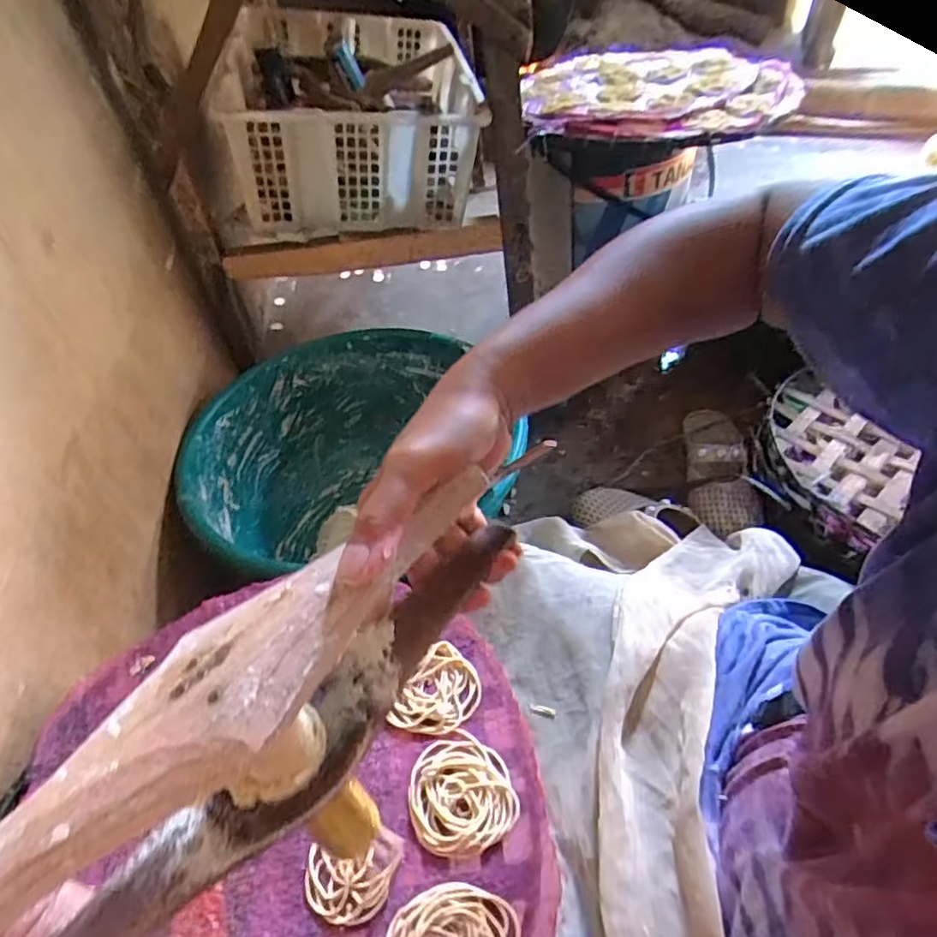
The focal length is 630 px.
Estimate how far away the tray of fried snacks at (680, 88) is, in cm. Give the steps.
Endpoints: (519, 92), (806, 92)
True size ≈ 40.0 cm
Size in the image = 806 - 519 = 287 px
Distance = focal length * true size / size in the image = 630 * 40.0 / 287 = 87.8 cm
